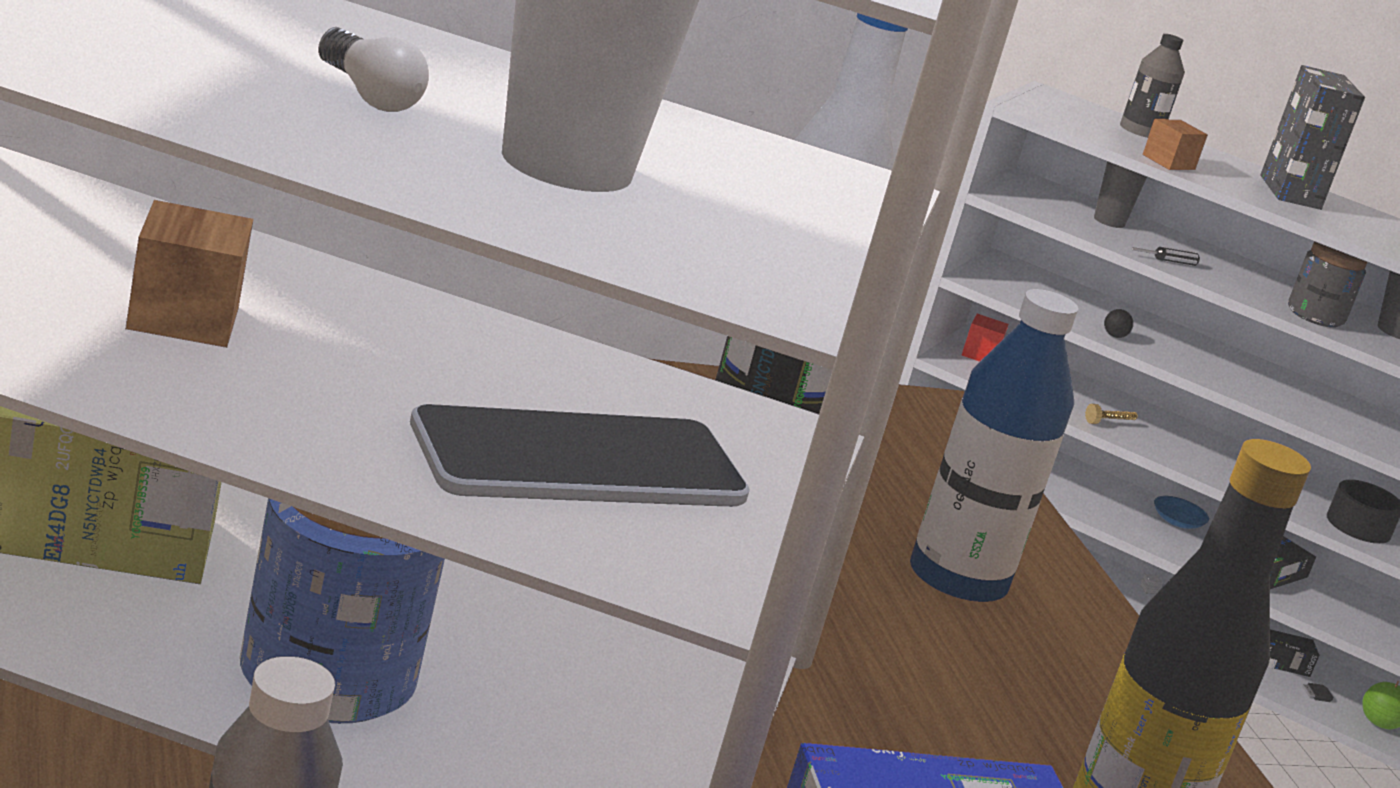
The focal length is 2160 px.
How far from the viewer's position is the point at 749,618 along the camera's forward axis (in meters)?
0.885

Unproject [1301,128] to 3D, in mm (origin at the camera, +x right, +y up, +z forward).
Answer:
(797, 352, 2868)

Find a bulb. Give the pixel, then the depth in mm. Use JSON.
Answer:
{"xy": [378, 67], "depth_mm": 910}

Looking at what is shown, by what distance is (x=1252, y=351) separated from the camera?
310.8 cm

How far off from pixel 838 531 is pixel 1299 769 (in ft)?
6.572

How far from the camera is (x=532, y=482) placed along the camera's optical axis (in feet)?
3.044

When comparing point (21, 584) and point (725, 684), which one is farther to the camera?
point (725, 684)

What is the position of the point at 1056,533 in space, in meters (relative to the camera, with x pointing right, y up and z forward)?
(0.221, -0.087, 1.344)

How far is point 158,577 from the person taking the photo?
3.437ft

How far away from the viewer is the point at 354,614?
94.6cm

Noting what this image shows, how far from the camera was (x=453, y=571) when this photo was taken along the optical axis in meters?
1.120

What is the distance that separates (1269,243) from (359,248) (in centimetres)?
186.1

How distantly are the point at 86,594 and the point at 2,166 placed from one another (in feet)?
0.788

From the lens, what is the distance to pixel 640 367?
1080 mm

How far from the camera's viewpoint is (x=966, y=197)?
9.955 ft

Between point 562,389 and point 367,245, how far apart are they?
51.9 cm

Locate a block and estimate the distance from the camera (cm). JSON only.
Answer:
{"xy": [188, 273], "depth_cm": 97.2}

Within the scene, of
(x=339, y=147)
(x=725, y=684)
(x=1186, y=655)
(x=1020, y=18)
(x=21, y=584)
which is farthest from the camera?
(x=1020, y=18)

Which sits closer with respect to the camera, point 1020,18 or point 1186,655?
point 1186,655
